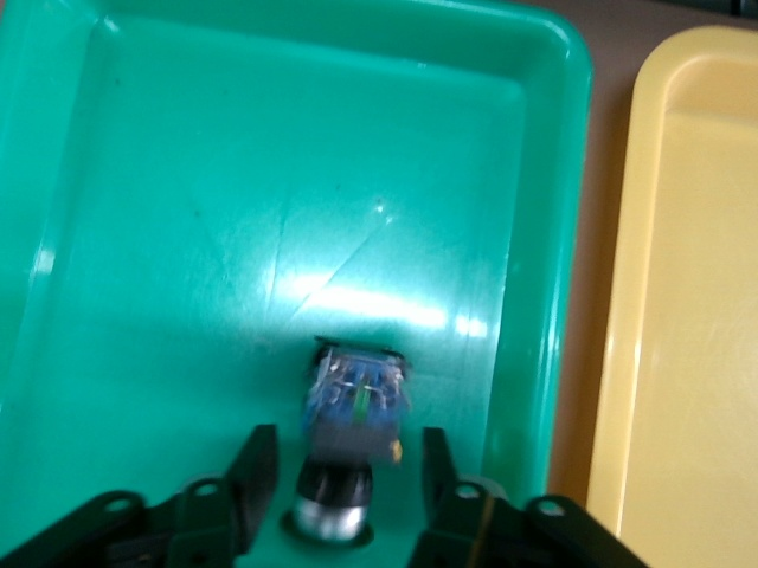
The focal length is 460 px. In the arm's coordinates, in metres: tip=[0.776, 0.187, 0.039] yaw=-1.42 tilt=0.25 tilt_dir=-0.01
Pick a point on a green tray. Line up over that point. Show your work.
Green tray: pixel (179, 179)
Spot straight below the gripper: (351, 452)
Gap right in the image: about -0.080 m
Gap up in the image: about 0.114 m
Image right, in the arm's axes = (cos(yaw), sin(yaw)) = (cos(-1.42), sin(-1.42)) = (0.150, -0.989)
Image up, in the arm's axes = (-sin(yaw), cos(yaw)) = (0.989, 0.150)
Move = gap right * image right + gap up * image up = -0.080 * (0.150, -0.989) + 0.114 * (0.989, 0.150) = (0.101, 0.096) m
Target = tip + move = (0.776, 0.187) + (0.101, 0.096) = (0.877, 0.283) m
Distance to move = sqrt(0.101^2 + 0.096^2) = 0.139 m
Lined up before moving (within 0.02 m)? 0.139 >= 0.02, so no
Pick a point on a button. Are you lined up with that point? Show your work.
Button: pixel (354, 408)
Spot straight below the gripper: (351, 452)
Gap right in the image: about 0.001 m
Gap up in the image: about 0.016 m
Image right, in the arm's axes = (cos(yaw), sin(yaw)) = (cos(-1.42), sin(-1.42)) = (0.150, -0.989)
Image up, in the arm's axes = (-sin(yaw), cos(yaw)) = (0.989, 0.150)
Move = gap right * image right + gap up * image up = 0.001 * (0.150, -0.989) + 0.016 * (0.989, 0.150) = (0.016, 0.001) m
Target = tip + move = (0.776, 0.187) + (0.016, 0.001) = (0.792, 0.188) m
Distance to move = sqrt(0.016^2 + 0.001^2) = 0.016 m
Lined up (within 0.02 m)? 0.016 < 0.02, so yes
